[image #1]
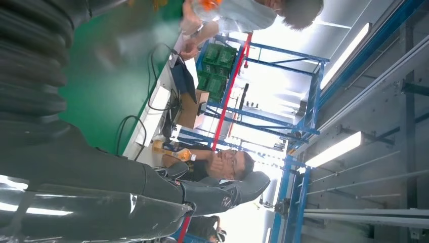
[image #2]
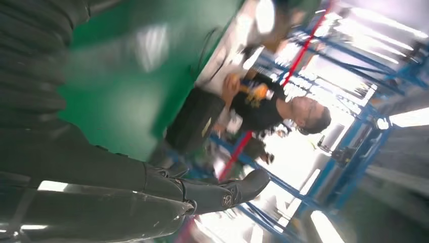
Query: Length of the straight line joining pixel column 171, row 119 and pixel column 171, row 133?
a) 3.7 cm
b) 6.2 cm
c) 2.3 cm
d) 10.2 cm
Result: b
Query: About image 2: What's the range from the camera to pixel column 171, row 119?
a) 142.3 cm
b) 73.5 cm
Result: b
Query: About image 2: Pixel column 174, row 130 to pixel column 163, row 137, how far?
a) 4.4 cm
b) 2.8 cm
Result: a
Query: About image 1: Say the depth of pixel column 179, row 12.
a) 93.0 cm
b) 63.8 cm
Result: a
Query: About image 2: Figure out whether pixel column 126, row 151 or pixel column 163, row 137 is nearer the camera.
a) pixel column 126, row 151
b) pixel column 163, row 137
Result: a
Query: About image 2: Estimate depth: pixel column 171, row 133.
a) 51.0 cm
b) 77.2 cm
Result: b
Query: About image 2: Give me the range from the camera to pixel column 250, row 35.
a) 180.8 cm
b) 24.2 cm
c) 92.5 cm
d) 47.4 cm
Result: c
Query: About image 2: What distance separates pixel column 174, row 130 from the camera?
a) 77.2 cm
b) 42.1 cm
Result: a
